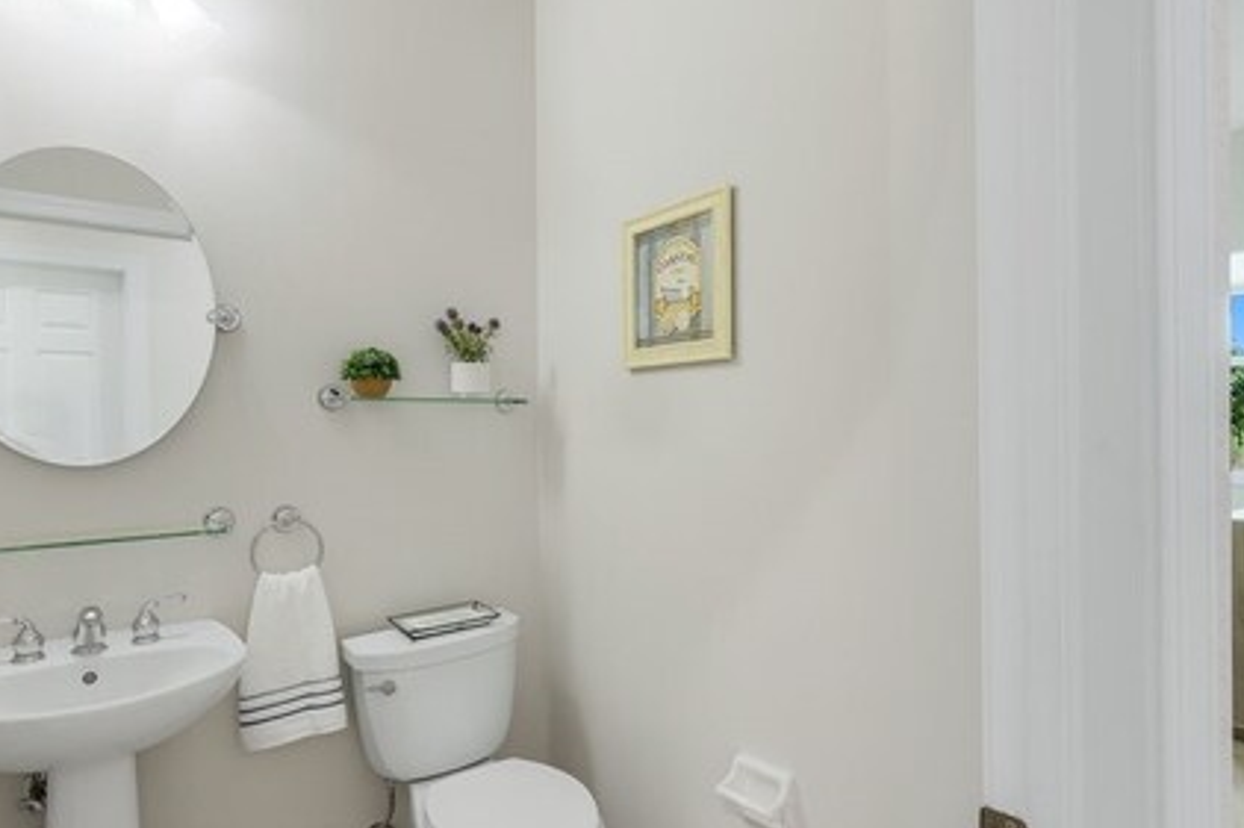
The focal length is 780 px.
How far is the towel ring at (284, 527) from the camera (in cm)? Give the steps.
Opposite edges: (249, 541), (325, 541)
Actual size ≈ 17.9 cm
Size in the image = 325 - 249 = 76 px
Depth = focal length × actual size / size in the image = 780 × 17.9 / 76 = 183.7 cm
